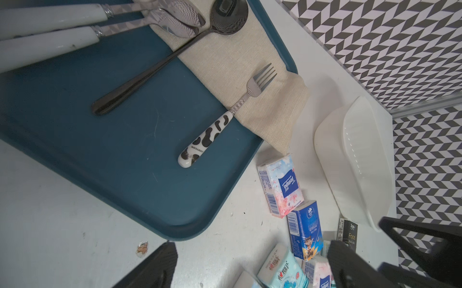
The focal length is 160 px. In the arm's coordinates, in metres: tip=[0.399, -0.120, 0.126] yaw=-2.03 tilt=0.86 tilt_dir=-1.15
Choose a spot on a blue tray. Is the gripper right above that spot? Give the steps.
Blue tray: pixel (125, 154)
Going straight down, the gripper lands at: (186, 213)
Gap right in the image ~ -0.060 m
Gap up in the image ~ 0.056 m
Image right, in the arm's axes = (cos(yaw), sin(yaw)) = (cos(-2.03), sin(-2.03)) = (-0.443, -0.896)
Image up, in the arm's axes = (-sin(yaw), cos(yaw)) = (0.896, -0.443)
Move = gap right * image right + gap up * image up = -0.060 * (-0.443, -0.896) + 0.056 * (0.896, -0.443) = (0.077, 0.029) m
Goal = tip + move = (0.399, -0.120) + (0.077, 0.029) = (0.476, -0.091) m
Distance to move = sqrt(0.077**2 + 0.029**2) = 0.082 m
Lined up (within 0.02 m)? 0.082 >= 0.02, so no
